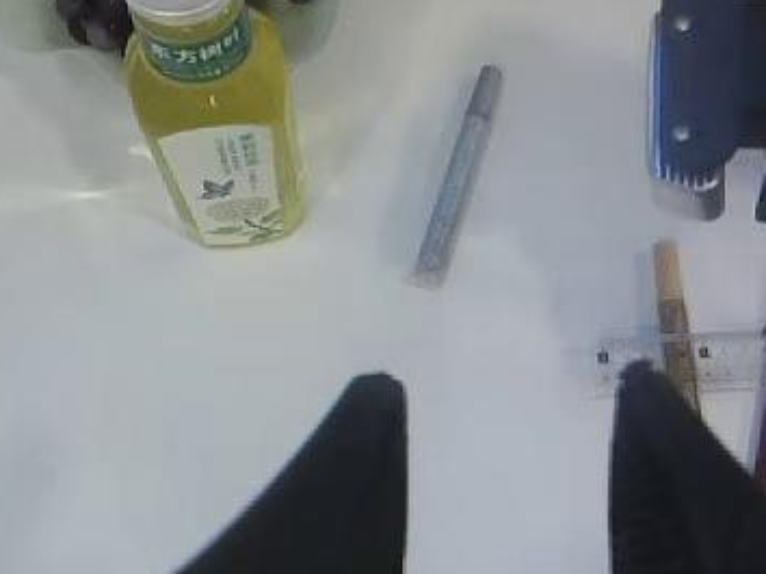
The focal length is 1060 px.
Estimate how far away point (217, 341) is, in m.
0.51
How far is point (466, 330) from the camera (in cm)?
52.2
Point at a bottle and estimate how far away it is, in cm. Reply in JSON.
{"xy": [204, 59], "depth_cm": 39.0}
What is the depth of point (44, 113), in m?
0.55
